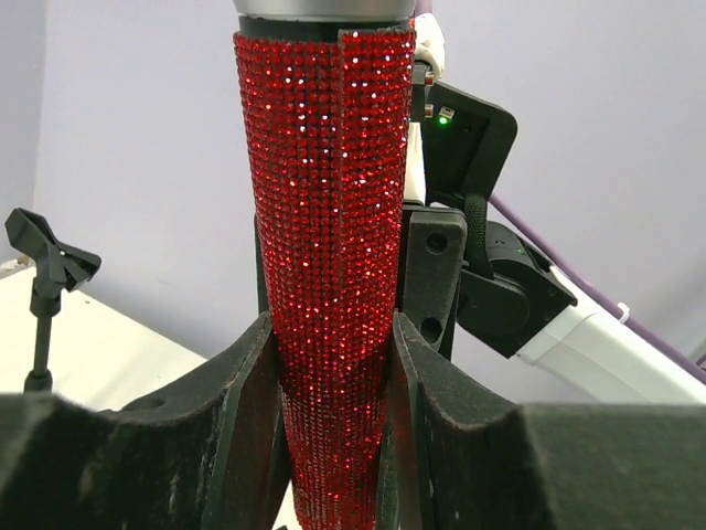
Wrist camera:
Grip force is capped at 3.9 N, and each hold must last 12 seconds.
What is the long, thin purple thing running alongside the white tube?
A cable
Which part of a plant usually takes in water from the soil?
The roots
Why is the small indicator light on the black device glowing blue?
The small light is actually glowing green, not blue.
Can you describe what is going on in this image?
Dark gripper fingers hold a tall cylinder covered in sparkling red gems, with a white and black robot arm behind it and a black stand on a pale surface to the left.
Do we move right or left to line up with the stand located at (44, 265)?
Left
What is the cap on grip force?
3.9 N
